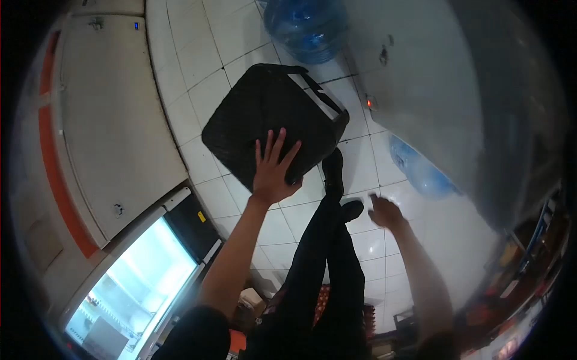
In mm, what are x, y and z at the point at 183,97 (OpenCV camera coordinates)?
(-711, -507, 970)

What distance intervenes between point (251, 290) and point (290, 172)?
4.376 feet

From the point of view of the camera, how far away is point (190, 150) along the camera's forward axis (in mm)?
1123

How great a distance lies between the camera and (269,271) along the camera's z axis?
1.396m

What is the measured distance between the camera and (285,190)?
46.1cm

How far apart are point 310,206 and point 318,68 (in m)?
0.767

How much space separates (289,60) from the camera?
762 mm

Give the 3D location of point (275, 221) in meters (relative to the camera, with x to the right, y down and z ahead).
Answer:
(-0.120, 0.309, 1.202)

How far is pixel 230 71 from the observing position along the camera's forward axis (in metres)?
0.851

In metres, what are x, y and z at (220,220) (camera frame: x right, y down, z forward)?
(-0.591, 0.371, 1.398)

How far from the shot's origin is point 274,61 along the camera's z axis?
78.0 centimetres

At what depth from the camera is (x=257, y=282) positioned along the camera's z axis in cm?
147.8

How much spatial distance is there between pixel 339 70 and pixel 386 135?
0.395 m

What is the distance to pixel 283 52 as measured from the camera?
76.1 cm

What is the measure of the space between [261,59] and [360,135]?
632 mm

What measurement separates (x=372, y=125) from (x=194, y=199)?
1.224m

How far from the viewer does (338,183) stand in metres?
0.914
